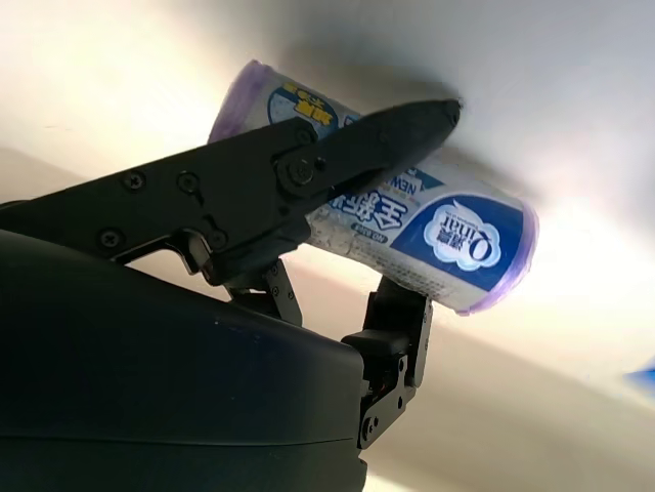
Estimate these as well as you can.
### Give me the depth of the spot at x=439, y=197. [mm] Roughly is fine. Digits only.
117

### Do you see a purple-and-white cylindrical packet anywhere?
yes

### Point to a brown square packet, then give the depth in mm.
brown square packet not visible

### I want to know how far the spot at x=443, y=71 is from the camera. [mm] Roughly is fine. Digits only.
121

